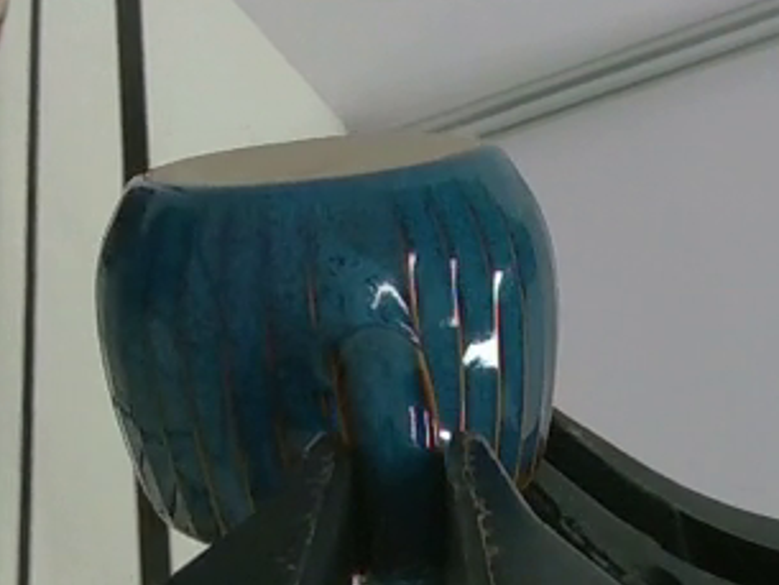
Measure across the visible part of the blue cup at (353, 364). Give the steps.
True size ≈ 7.4 cm
Edges: (105, 364), (552, 364)
Apparent size = 552 - 105 = 447 px
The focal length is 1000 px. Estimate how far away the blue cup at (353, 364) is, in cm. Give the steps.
Depth = focal length × true size / apparent size = 1000 × 7.4 / 447 = 16.6 cm
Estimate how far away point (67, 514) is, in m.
0.413
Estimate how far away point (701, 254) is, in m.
0.855
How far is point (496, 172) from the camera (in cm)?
17.3
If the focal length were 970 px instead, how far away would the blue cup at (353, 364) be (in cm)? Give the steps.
Depth = focal length × true size / apparent size = 970 × 7.4 / 447 = 16.1 cm
